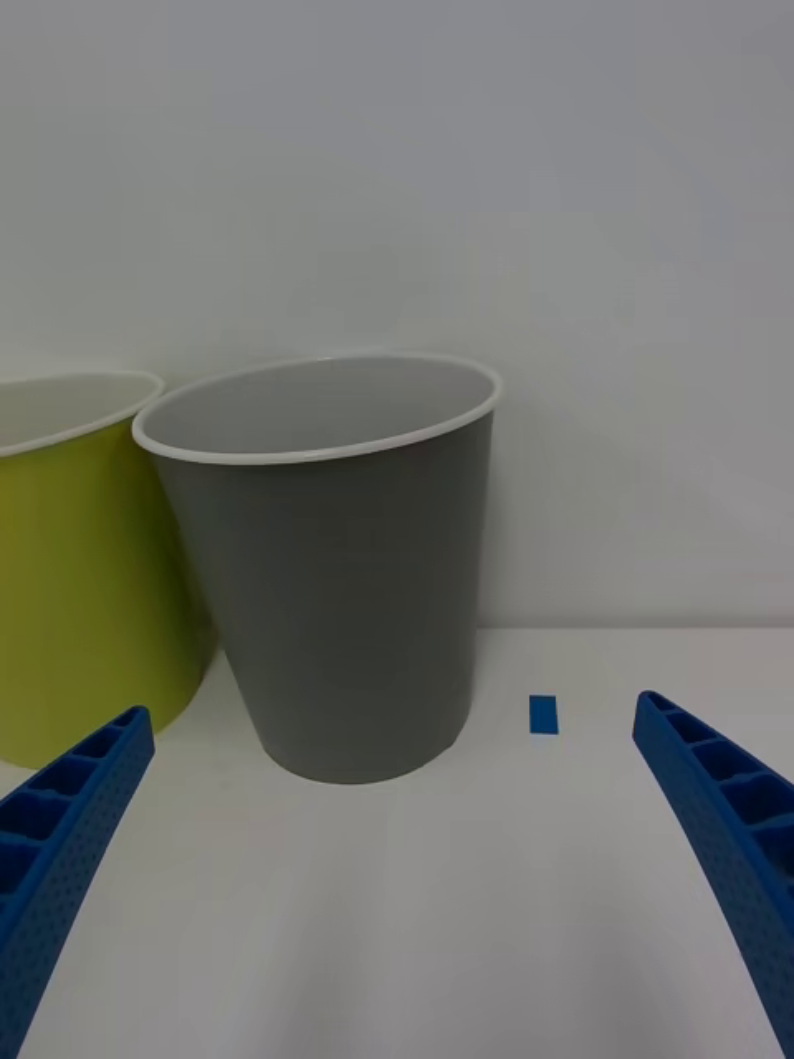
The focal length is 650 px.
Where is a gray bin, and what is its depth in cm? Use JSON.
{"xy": [356, 611], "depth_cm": 34.1}
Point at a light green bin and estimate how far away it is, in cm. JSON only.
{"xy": [81, 579], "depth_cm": 38.2}
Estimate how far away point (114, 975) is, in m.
0.314
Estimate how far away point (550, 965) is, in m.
0.304
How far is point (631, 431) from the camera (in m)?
0.468
